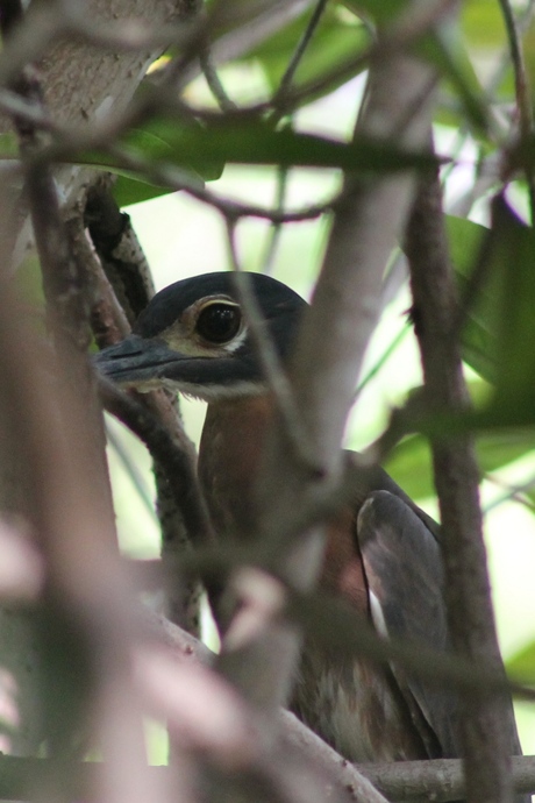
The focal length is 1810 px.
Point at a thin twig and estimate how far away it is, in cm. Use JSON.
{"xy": [269, 357], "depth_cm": 83.4}
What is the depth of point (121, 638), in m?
0.656
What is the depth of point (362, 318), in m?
0.833
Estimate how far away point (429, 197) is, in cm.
90.6
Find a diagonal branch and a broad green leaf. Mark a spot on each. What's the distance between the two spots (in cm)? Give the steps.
Diagonal branch: pixel (457, 503), depth ≈ 82.8 cm
Broad green leaf: pixel (257, 149), depth ≈ 76.8 cm
Gap across the image ≈ 17.8 cm
Depth gap = 82.8 − 76.8 = 6.0 cm
Distance = √(gap across the image² + depth gap²) = √(17.8² + 6.0²) = 18.8 cm
